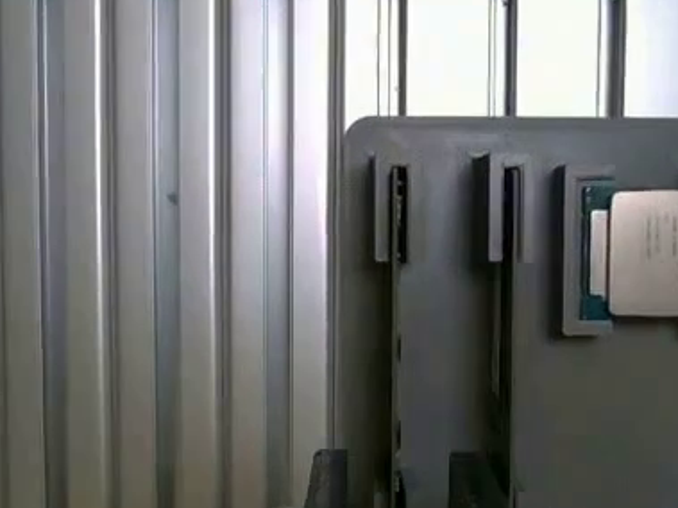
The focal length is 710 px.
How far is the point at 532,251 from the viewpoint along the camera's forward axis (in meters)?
0.225

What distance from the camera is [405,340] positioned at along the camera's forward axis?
0.247 m

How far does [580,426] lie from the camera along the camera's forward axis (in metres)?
0.249

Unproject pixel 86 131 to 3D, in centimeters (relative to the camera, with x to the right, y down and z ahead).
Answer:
(-9.0, -4.4, 25.2)

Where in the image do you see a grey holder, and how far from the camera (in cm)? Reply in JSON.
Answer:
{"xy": [612, 426], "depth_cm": 24.9}

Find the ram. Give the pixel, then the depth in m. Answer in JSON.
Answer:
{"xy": [396, 372], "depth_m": 0.223}

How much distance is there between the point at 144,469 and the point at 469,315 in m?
0.130

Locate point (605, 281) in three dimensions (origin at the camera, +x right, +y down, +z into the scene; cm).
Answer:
(9.0, 0.9, 23.6)

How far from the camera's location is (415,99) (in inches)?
10.00

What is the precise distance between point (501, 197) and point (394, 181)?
3.6 cm

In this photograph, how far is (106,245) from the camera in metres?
0.254

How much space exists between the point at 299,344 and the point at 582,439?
107mm

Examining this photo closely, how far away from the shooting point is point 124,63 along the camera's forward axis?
0.252 m

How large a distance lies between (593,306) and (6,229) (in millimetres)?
207

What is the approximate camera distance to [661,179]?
24.8 cm

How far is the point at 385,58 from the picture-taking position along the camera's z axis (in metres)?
0.256
